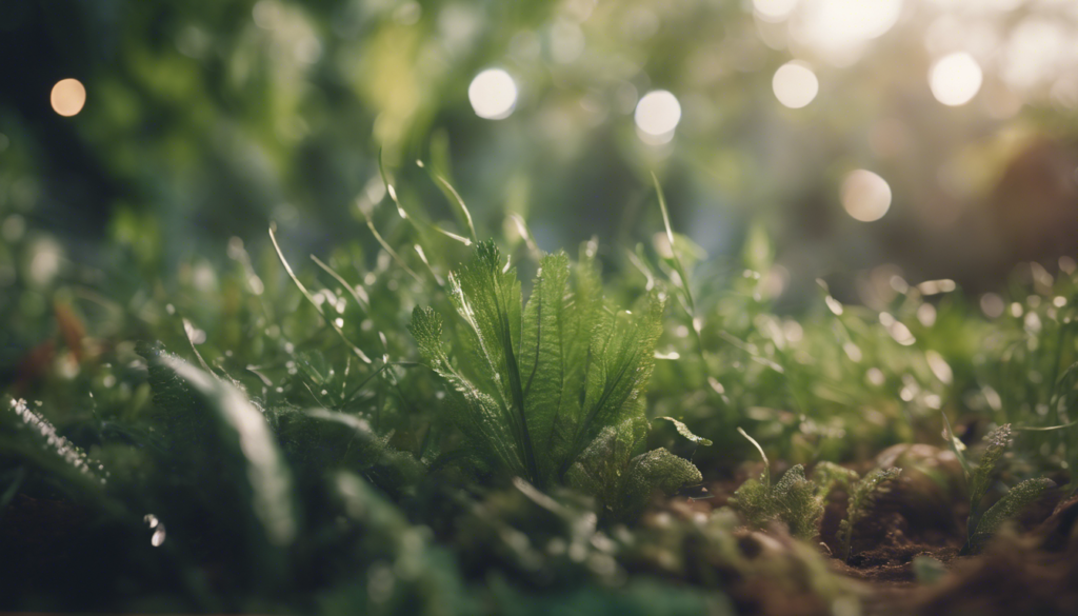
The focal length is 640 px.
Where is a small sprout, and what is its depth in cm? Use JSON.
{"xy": [984, 481], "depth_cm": 18.5}
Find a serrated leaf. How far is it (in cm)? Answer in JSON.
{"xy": [553, 362], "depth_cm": 18.4}
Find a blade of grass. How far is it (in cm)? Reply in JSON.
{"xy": [313, 301], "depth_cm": 21.1}
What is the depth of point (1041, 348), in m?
0.248
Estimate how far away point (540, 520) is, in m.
0.148
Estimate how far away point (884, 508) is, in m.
0.218
